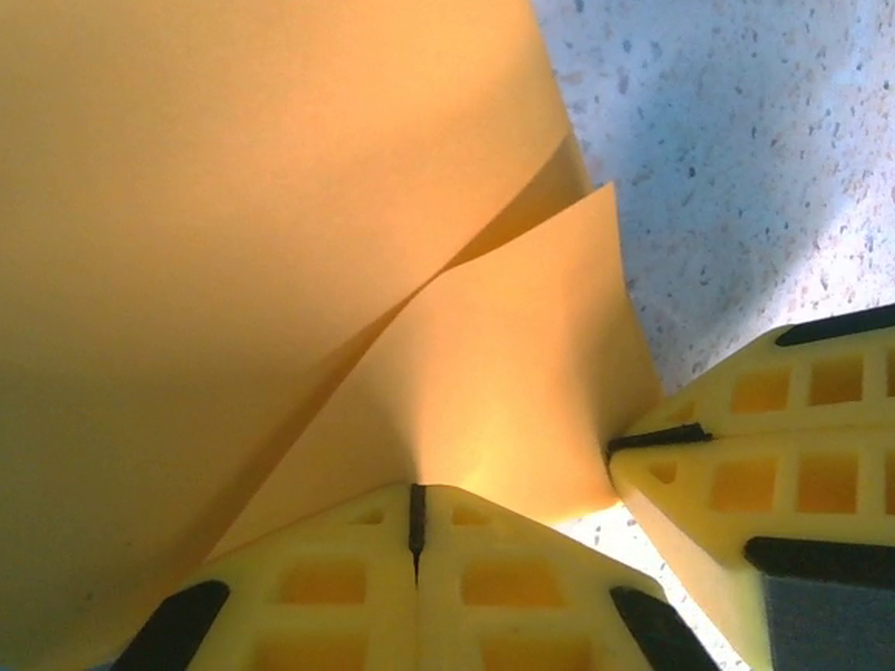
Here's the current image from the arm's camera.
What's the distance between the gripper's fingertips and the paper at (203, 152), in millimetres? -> 62 millimetres
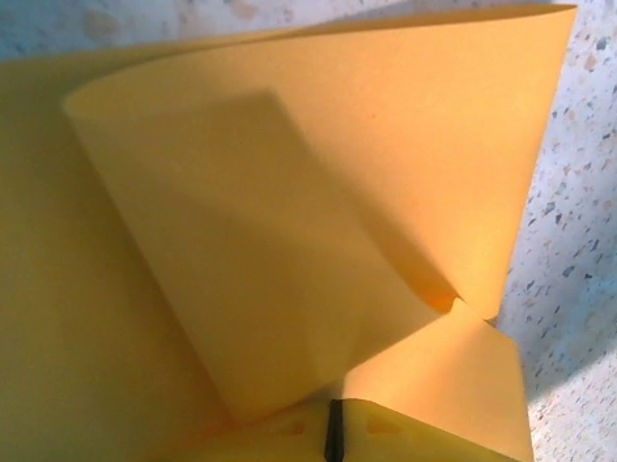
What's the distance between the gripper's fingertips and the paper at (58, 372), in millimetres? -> 50 millimetres
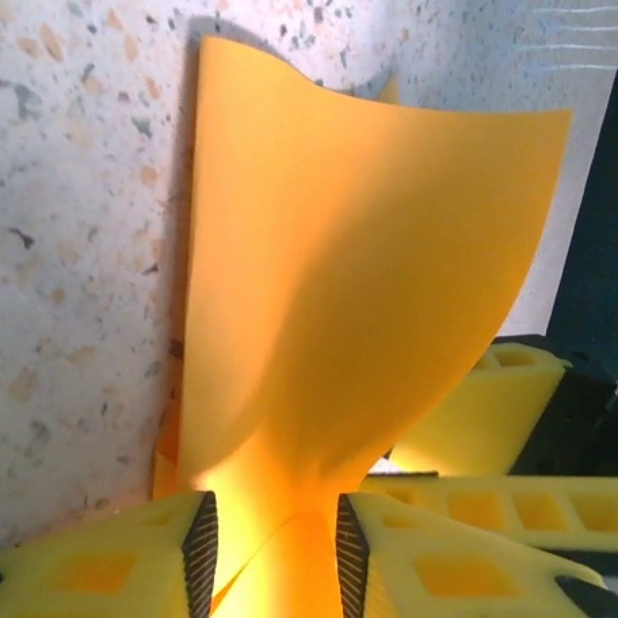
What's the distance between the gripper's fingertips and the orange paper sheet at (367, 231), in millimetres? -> 62 millimetres
